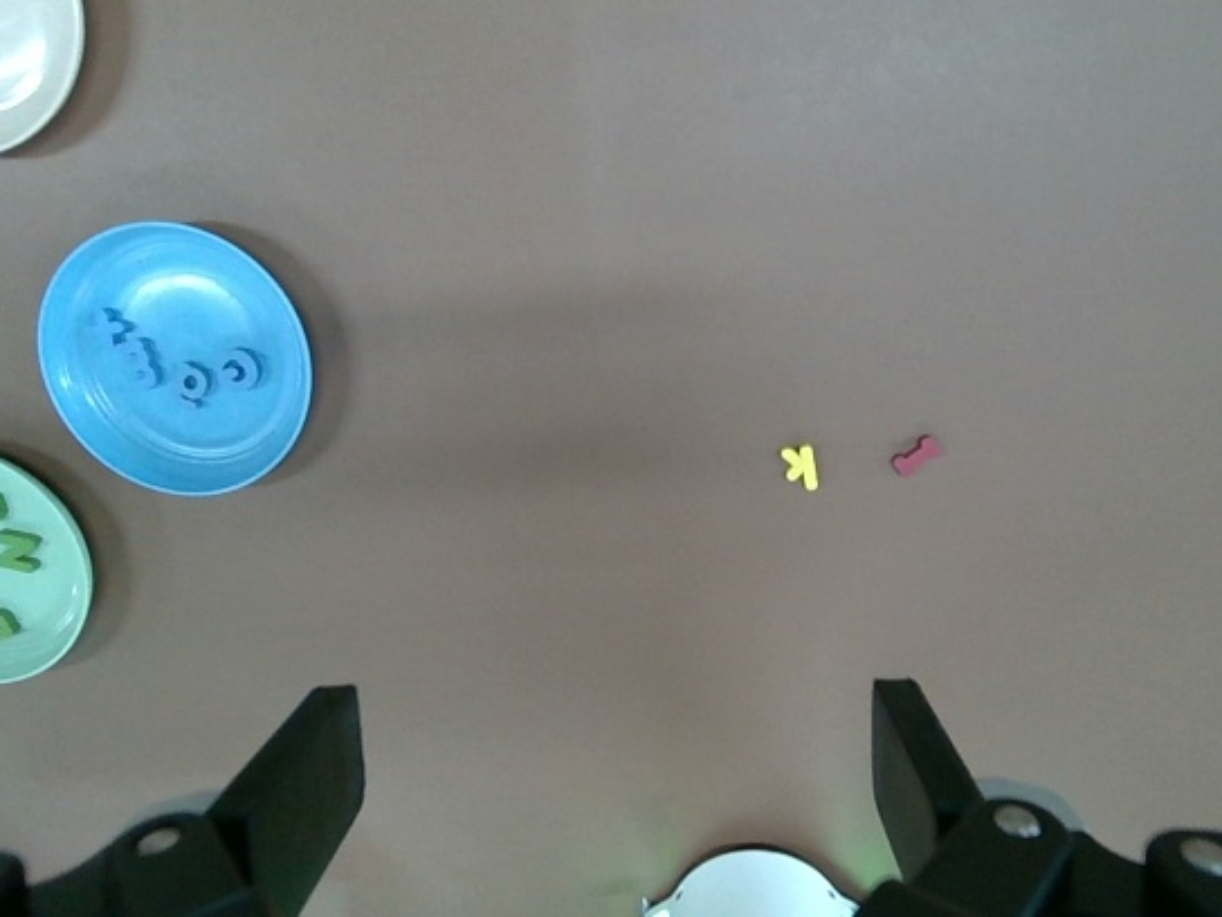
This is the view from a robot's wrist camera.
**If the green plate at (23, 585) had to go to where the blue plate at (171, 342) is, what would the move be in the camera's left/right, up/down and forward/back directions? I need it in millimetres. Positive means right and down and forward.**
151, -189, -55

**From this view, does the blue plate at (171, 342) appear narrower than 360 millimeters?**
Yes.

